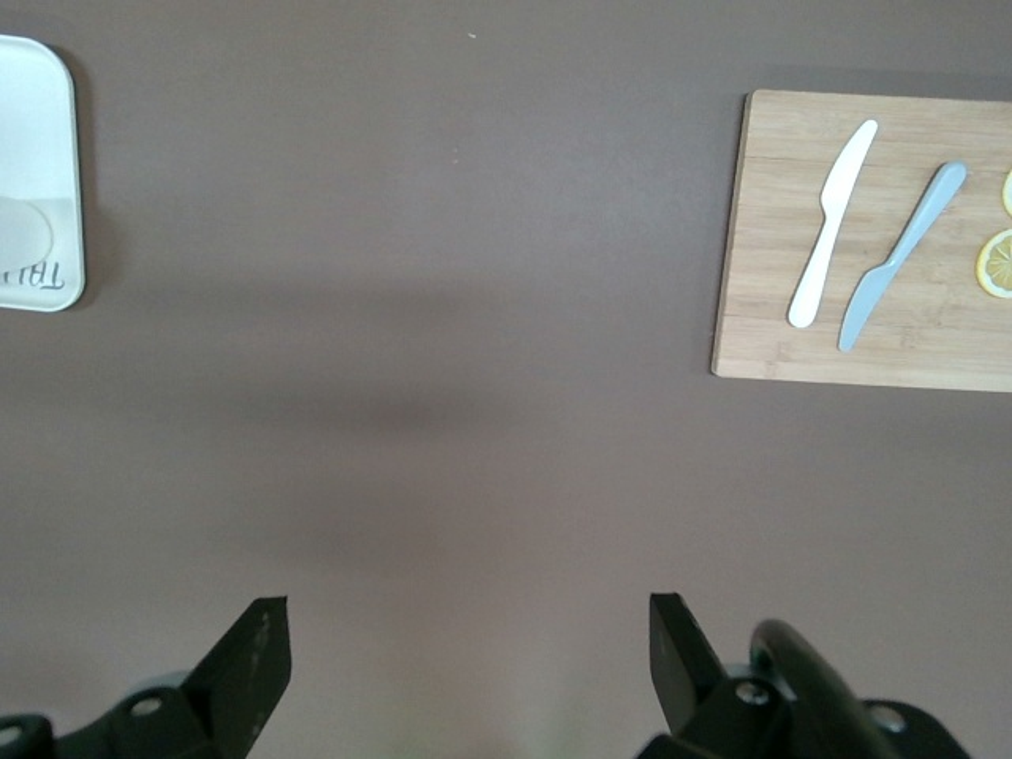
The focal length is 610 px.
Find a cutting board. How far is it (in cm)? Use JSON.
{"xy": [936, 331], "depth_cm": 53.3}
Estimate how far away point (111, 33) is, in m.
0.491
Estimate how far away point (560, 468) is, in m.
0.577
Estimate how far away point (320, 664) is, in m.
0.629
